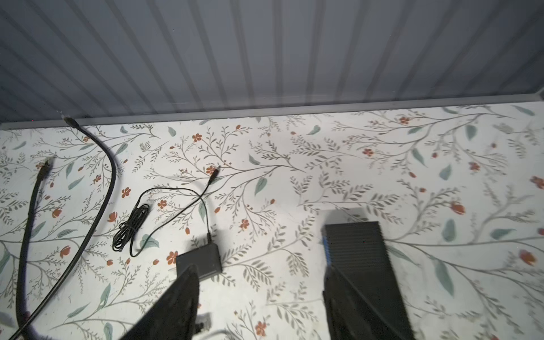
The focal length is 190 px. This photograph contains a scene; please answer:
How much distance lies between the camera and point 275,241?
260 mm

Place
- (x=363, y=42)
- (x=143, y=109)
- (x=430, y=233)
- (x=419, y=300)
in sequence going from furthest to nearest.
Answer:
(x=143, y=109), (x=363, y=42), (x=430, y=233), (x=419, y=300)

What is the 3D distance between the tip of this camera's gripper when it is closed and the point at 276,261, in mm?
170

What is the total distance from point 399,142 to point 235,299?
0.328 meters

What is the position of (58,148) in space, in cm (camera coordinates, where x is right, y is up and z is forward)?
(-41.6, 3.3, 38.9)

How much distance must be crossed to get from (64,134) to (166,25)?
0.332 meters

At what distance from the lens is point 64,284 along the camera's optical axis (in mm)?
264

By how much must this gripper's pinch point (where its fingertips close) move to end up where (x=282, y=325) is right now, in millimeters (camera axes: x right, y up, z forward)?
(25, -120, 123)

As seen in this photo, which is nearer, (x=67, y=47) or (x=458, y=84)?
(x=67, y=47)

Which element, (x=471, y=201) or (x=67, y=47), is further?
(x=67, y=47)

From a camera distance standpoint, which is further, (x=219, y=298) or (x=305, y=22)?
(x=305, y=22)

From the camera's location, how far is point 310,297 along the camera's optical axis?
0.227m

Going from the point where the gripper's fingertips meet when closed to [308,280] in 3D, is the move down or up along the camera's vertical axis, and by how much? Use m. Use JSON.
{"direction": "down", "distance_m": 0.082}

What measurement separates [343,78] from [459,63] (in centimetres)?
17.7

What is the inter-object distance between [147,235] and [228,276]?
137mm

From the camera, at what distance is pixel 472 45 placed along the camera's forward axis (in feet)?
0.934

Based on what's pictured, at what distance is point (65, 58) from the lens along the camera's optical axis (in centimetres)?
33.1

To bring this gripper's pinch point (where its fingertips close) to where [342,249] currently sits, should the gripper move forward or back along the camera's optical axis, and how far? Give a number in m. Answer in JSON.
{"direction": "forward", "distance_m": 0.129}

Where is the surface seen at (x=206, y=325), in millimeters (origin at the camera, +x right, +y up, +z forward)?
(-66, -177, 225)

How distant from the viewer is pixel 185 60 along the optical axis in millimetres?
326

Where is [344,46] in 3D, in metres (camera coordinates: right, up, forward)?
(0.127, 0.173, 0.294)

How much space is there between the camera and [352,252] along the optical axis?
0.724 ft

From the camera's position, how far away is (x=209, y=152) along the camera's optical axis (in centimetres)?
34.2

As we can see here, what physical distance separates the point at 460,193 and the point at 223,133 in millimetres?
371

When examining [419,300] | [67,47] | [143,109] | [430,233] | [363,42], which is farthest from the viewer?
[143,109]

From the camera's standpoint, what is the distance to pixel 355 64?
31.7cm

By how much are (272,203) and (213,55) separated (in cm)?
24.6
